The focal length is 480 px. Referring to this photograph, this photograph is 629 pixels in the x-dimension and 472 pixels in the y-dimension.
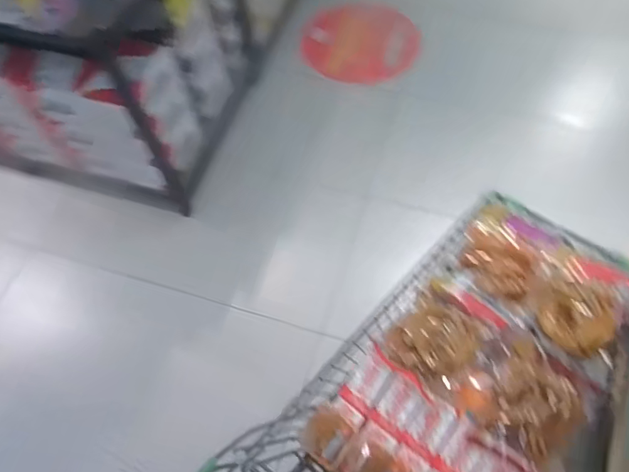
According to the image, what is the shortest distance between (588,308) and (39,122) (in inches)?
64.64

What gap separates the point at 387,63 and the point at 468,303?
1453 mm

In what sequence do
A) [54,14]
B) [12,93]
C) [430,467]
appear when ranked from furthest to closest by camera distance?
[12,93] > [54,14] > [430,467]

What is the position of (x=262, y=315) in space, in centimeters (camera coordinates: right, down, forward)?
(-20.6, 31.4, 190.9)

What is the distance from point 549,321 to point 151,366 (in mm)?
1457

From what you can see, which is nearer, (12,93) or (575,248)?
(575,248)

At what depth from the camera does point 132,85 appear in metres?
1.416

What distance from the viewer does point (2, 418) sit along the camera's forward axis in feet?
5.420

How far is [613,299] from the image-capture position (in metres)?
0.902

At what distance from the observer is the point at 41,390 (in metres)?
1.724

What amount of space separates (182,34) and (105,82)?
0.337 meters

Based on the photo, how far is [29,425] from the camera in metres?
1.676

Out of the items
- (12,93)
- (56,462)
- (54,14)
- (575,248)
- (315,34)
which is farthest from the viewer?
(315,34)

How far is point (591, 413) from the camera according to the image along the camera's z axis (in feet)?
2.748

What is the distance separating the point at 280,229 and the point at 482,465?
4.272 ft

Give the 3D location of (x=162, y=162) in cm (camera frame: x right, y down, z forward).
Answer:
(-53.7, -25.9, 170.0)

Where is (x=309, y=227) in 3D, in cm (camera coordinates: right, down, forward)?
(-2.1, -3.5, 198.7)

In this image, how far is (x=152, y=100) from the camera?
1.564 meters

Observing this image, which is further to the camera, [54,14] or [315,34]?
[315,34]

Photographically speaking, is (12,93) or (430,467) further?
(12,93)

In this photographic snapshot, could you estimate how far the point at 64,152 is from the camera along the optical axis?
168.5 cm

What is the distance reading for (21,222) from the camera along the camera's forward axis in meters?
1.822

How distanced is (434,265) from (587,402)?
1.155 ft
